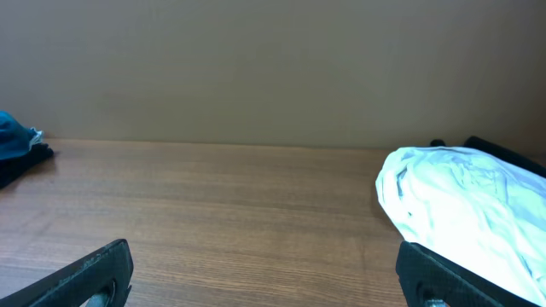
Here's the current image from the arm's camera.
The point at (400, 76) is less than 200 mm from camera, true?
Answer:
No.
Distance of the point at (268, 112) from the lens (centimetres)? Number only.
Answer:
60.5
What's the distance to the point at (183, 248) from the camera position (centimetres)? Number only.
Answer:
35.3
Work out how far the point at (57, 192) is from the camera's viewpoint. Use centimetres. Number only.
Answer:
48.0
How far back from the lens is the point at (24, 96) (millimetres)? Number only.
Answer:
664
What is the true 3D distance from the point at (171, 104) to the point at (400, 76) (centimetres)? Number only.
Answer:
48.6
